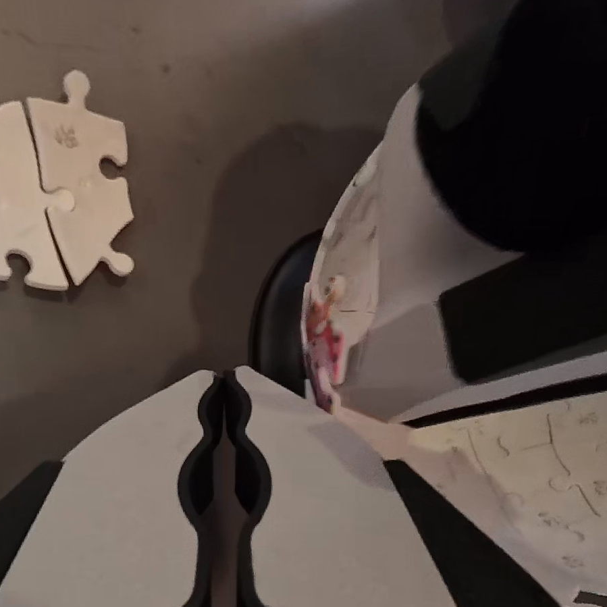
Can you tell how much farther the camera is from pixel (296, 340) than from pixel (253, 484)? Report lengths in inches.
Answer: Around 2.8 inches.
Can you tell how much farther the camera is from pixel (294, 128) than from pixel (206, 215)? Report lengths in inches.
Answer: Around 1.2 inches.
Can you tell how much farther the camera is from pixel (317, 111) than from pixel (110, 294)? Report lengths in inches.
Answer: Around 2.5 inches.
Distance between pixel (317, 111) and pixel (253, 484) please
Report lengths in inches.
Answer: Around 5.4 inches.
